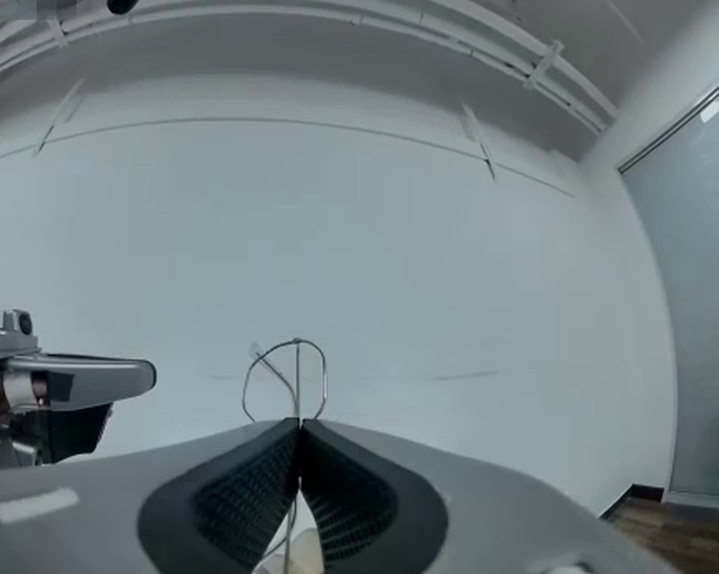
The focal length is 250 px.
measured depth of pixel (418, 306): 87.8cm
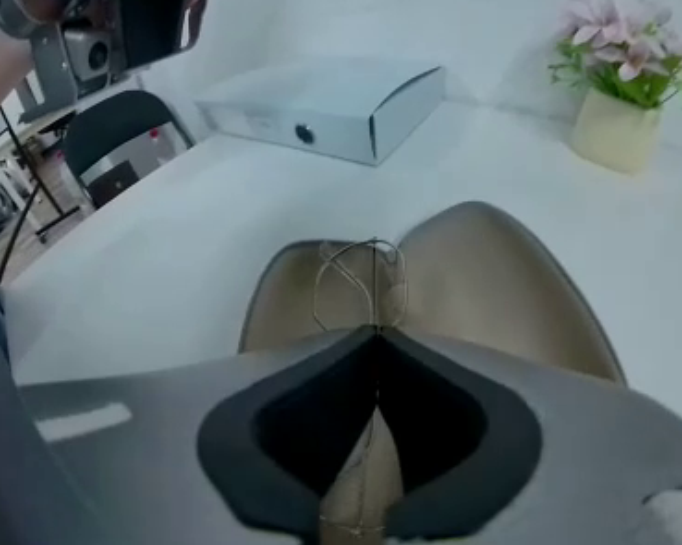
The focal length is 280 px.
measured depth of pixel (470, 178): 24.4cm
